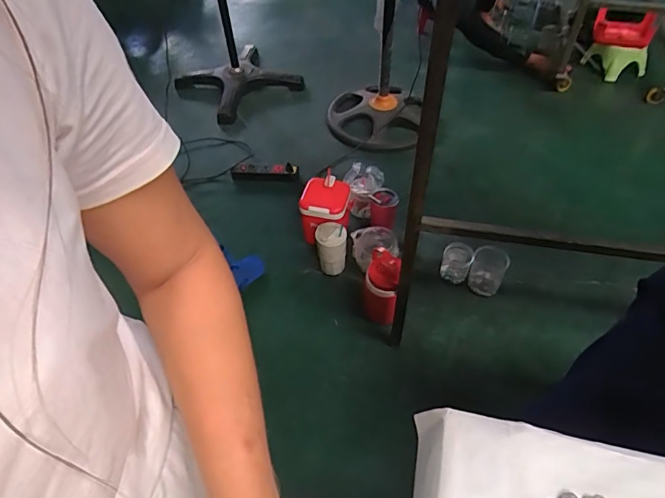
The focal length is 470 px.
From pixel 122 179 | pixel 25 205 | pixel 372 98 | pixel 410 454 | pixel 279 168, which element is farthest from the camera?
pixel 372 98

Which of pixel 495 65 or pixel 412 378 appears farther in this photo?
pixel 495 65

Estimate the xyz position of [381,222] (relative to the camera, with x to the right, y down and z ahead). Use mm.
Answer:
(166, -90, 1592)

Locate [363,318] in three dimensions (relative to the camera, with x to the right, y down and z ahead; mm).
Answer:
(93, 208, 1398)

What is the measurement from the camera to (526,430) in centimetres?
43.9

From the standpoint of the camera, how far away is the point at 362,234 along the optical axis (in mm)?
1533

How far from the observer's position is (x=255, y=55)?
2687mm

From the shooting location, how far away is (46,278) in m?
0.20

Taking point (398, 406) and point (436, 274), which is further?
point (436, 274)

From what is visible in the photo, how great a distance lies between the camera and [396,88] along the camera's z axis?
2380mm

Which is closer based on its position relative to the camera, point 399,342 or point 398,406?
point 398,406

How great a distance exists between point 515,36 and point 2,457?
93.01 inches

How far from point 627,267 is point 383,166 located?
0.87 meters

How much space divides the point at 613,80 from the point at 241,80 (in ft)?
5.58

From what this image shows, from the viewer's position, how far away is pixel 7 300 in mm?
183

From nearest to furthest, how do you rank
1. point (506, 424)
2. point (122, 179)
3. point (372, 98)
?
point (122, 179) < point (506, 424) < point (372, 98)

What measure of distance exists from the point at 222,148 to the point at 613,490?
6.378 feet

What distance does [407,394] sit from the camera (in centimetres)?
120.7

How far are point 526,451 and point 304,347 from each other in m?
1.01

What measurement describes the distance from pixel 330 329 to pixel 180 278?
110.8 cm

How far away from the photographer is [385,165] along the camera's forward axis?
5.846 feet

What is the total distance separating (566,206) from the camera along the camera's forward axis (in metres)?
1.63

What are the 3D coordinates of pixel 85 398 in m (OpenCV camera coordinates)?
(-0.116, 0.070, 0.221)
